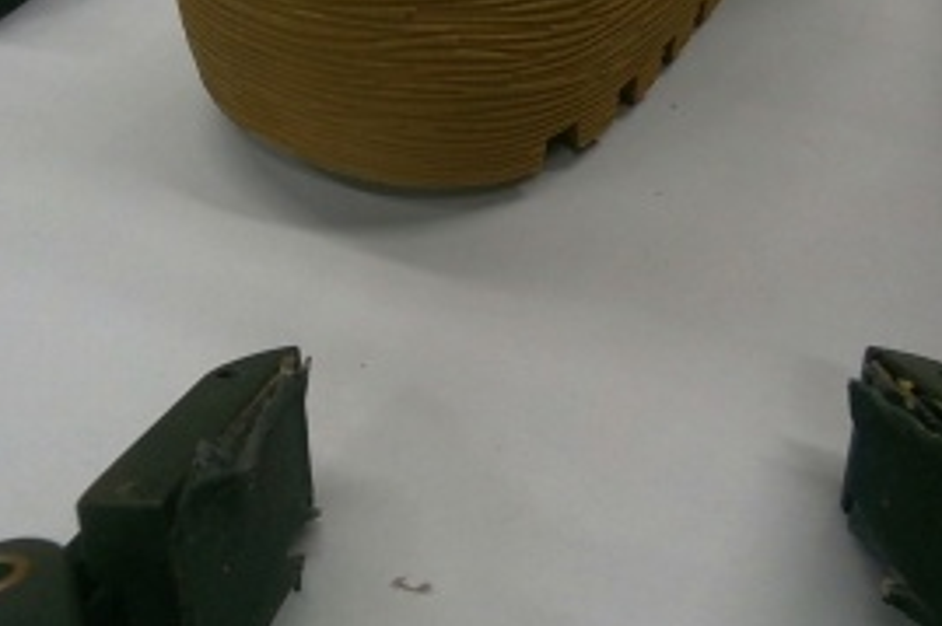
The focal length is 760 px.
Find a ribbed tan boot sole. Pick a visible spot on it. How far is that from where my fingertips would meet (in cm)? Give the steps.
Where the fingertips would meet: at (573, 396), depth ≈ 11.2 cm
Ribbed tan boot sole: at (414, 54), depth ≈ 11.4 cm
Ahead = object depth - fingertip depth = 11.4 - 11.2 = 0.2 cm
Right of the fingertips ≈ -2.4 cm
Down from the fingertips ≈ -5.1 cm
Total distance = sqrt(ahead^2 + right^2 + down^2) = sqrt(0.2^2 + (-2.4)^2 + (-5.1)^2) = 5.6 cm
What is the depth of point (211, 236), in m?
0.135
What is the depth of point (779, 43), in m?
0.168
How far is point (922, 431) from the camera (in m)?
0.075
